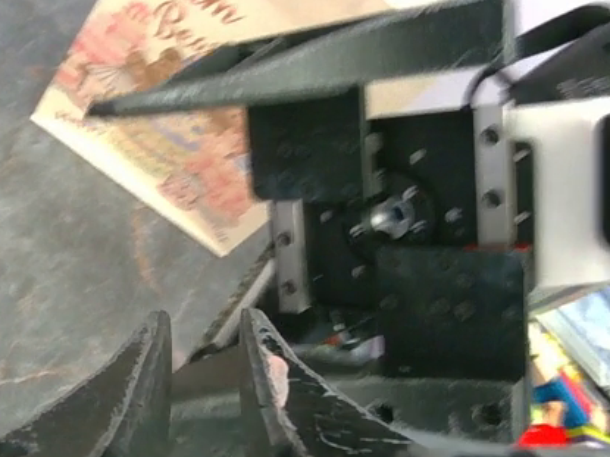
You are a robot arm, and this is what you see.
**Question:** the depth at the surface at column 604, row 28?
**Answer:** About 10.2 in

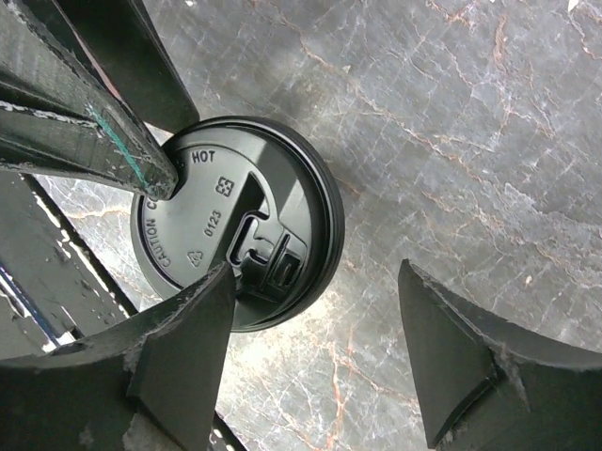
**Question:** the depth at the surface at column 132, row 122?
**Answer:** About 5.6 in

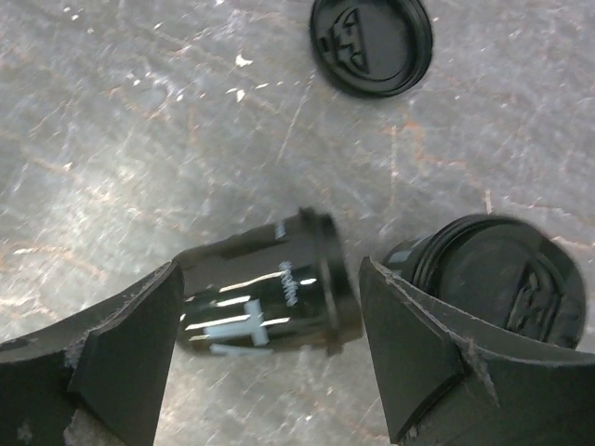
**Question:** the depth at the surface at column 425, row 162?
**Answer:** About 12.2 in

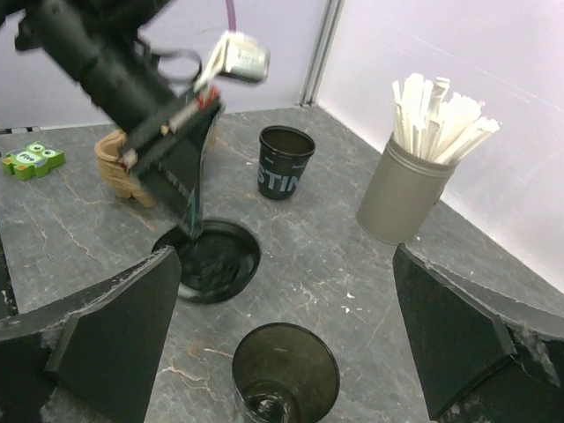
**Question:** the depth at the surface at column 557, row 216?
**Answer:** About 24.5 in

